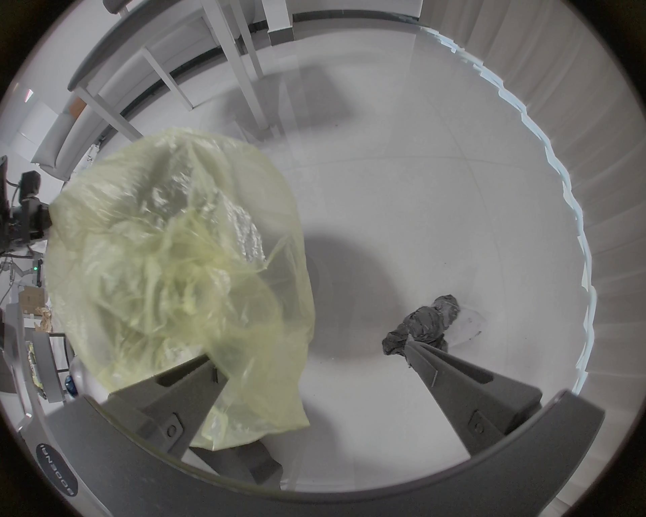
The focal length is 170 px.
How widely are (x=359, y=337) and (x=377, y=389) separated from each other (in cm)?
11.6

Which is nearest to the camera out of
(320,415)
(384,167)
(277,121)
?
(320,415)

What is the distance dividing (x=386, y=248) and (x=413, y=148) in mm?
277

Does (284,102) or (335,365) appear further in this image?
(284,102)

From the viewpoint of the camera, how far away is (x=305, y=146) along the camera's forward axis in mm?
383

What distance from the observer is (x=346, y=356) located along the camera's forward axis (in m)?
0.298

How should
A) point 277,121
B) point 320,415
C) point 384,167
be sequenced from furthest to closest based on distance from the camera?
point 277,121 → point 384,167 → point 320,415

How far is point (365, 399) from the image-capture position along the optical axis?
0.917ft

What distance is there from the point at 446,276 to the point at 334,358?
0.893 feet

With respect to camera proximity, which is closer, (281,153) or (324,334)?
(324,334)

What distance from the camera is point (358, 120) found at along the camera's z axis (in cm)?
38.8

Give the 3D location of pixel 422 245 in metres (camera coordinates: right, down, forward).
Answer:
(0.200, -0.025, 0.320)

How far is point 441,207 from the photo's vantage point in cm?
32.9

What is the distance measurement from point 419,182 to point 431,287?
0.228 metres

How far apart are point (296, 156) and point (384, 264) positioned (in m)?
0.317

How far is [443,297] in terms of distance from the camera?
284 millimetres

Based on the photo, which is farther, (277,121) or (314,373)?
(277,121)

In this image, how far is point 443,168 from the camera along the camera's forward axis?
34.5 centimetres

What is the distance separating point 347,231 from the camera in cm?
33.7

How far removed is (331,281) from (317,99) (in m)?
0.535

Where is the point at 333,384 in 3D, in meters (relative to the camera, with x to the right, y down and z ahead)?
(0.021, 0.241, 0.290)

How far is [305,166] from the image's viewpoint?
372mm

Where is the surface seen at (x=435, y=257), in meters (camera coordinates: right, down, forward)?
(0.225, -0.002, 0.314)
